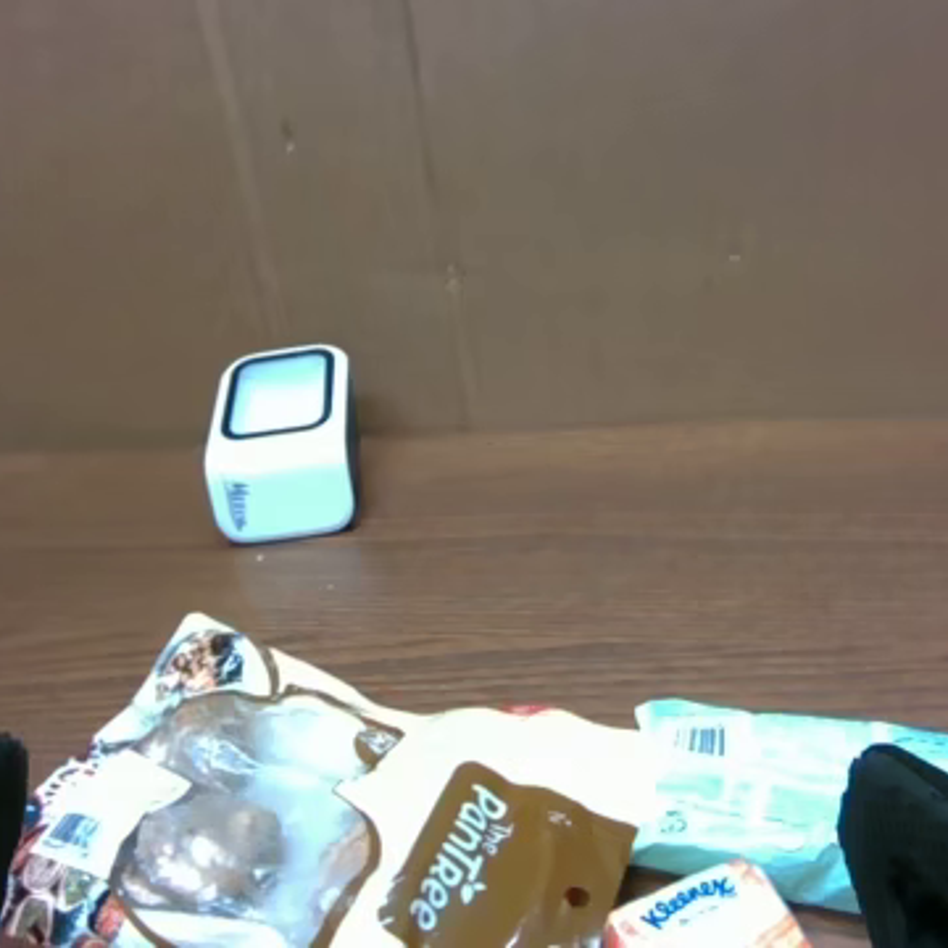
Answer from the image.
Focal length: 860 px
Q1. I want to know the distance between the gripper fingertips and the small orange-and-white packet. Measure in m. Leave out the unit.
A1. 0.194

